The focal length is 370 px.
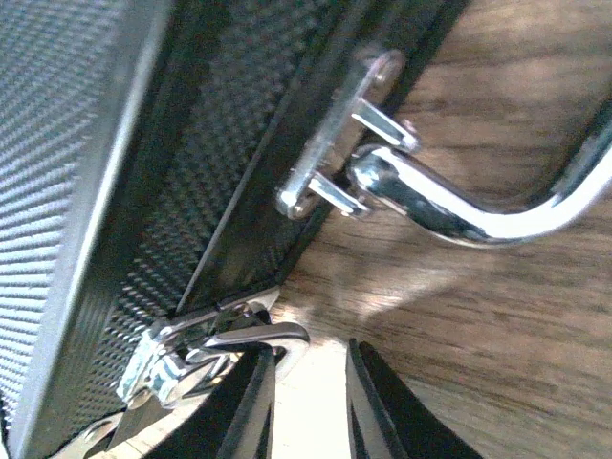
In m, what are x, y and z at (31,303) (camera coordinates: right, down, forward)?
(-0.049, 0.013, 0.066)

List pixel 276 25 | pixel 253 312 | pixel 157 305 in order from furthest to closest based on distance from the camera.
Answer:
pixel 253 312
pixel 157 305
pixel 276 25

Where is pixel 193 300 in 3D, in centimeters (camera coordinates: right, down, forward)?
(-2.3, 1.5, 7.6)

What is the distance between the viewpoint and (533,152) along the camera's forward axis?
0.237ft

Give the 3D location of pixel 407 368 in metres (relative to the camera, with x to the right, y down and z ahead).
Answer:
(0.026, 0.035, 0.093)

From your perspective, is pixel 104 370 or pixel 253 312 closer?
pixel 104 370

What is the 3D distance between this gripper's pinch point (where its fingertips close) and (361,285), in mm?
24

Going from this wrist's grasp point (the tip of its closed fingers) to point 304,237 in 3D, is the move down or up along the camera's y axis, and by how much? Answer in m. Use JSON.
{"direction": "up", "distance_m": 0.032}

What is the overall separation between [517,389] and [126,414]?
91 millimetres

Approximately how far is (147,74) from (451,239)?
0.06 meters

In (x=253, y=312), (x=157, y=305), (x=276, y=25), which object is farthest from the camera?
(x=253, y=312)

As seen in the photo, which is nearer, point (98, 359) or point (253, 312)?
point (98, 359)

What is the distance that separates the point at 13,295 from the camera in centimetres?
7.1

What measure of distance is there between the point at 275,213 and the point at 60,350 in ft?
0.14

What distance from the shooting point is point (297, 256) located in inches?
4.09

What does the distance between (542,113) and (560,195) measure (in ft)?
0.06

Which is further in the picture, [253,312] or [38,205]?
[253,312]

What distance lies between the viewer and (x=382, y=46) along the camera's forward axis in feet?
0.20

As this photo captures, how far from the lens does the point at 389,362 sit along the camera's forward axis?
0.313 feet

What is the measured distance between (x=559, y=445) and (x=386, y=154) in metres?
0.07

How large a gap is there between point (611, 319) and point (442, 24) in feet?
0.21

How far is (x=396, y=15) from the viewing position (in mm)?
60

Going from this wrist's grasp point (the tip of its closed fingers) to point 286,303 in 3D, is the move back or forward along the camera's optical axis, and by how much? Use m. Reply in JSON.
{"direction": "forward", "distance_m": 0.018}

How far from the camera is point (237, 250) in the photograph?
0.07 metres

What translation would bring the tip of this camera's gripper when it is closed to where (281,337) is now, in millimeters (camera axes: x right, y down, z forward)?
(-7, -9, -7)

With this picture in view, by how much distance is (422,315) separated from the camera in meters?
0.09

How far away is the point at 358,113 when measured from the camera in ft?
0.21
